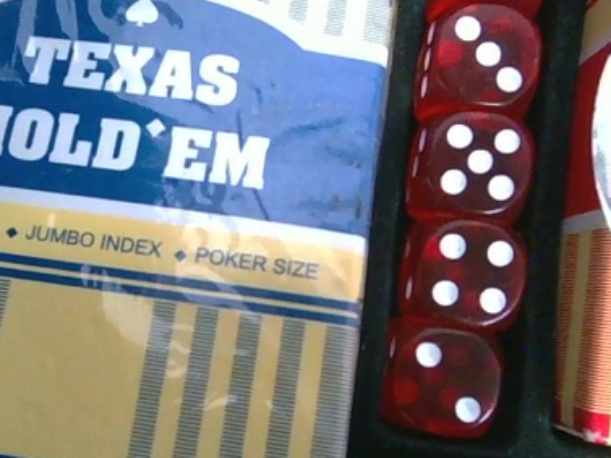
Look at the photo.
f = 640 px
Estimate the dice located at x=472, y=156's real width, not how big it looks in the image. 0.7 inches.
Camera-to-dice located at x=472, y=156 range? 3.6 inches.
